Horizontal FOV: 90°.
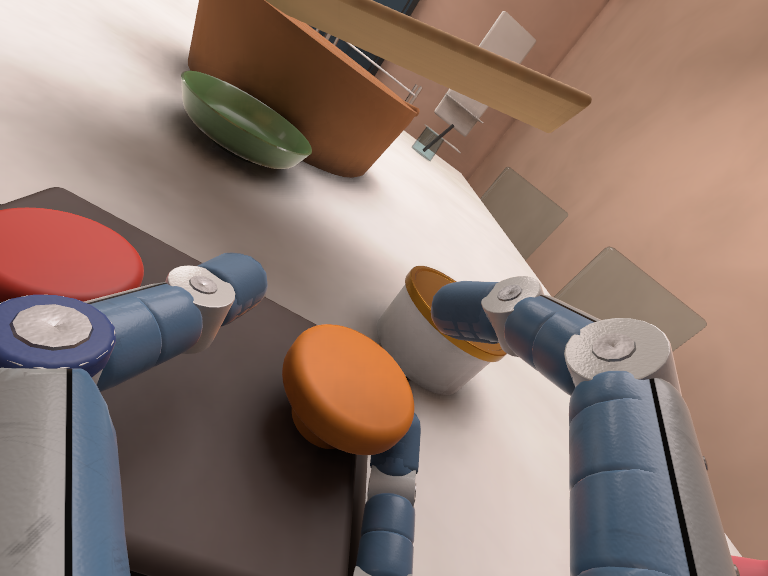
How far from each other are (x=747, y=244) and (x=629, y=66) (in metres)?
1.789

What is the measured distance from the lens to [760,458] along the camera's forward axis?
97.9cm

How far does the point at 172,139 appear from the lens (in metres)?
0.417

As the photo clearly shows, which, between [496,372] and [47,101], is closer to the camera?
[47,101]

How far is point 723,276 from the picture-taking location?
1.291 meters

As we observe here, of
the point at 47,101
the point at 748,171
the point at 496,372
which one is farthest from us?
the point at 748,171

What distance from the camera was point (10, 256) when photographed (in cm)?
10.4

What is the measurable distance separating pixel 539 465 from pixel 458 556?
0.542 ft

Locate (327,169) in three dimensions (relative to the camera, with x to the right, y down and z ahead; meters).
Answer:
(-0.096, -0.201, 0.657)

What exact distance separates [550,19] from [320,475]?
4287 millimetres

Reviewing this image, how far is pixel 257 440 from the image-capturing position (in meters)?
0.130

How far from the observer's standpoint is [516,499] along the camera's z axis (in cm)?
30.4

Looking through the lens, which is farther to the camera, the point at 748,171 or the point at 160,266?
the point at 748,171

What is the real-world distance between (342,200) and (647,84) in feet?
8.107

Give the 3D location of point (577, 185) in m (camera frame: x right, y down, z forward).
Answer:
(1.145, -0.607, 2.289)

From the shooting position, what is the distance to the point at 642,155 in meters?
1.938

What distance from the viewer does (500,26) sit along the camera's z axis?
2915mm

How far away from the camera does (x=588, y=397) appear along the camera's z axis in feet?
0.221

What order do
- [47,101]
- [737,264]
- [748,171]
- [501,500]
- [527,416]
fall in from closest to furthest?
[501,500] < [47,101] < [527,416] < [737,264] < [748,171]

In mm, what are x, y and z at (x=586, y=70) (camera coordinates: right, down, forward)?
(1561, -1677, 2981)

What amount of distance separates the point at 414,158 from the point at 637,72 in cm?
184.2

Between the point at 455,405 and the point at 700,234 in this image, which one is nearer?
the point at 455,405

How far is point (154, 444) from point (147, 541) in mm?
25
